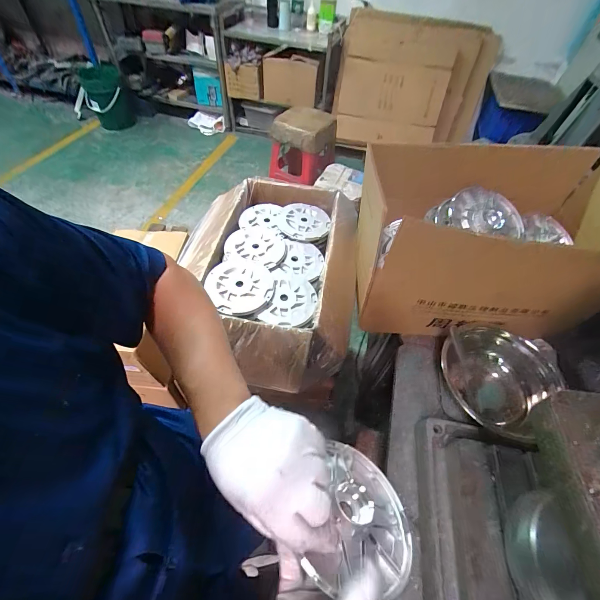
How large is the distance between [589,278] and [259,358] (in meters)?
0.58

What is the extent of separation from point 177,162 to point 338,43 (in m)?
1.34

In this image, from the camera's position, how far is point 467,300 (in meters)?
0.59

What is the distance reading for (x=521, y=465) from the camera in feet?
1.58

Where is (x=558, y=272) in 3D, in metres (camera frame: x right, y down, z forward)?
(0.420, -0.044, 0.500)

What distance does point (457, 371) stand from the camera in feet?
2.15

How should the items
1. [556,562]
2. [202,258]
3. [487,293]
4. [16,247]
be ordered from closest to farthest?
[16,247], [556,562], [487,293], [202,258]

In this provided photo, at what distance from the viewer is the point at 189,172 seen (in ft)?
7.12

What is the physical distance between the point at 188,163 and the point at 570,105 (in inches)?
83.56

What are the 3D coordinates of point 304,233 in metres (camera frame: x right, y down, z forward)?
(0.010, -0.163, 0.757)

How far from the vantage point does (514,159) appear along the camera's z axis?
617mm

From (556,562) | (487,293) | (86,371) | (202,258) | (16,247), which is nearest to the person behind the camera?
(16,247)

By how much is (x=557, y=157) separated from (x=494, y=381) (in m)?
0.46

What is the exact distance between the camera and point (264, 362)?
0.57 meters

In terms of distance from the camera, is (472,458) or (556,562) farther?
(472,458)

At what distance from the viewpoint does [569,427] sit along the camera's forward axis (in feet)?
0.94

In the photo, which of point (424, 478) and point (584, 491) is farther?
point (424, 478)

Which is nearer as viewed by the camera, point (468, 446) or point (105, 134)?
point (468, 446)

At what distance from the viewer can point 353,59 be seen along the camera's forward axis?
195.7 centimetres

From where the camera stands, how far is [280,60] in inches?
75.01

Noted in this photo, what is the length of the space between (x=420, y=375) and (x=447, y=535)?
28.3 cm

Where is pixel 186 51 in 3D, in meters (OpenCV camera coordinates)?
(-0.827, -1.806, 2.235)

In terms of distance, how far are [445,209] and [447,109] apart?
199.1 cm
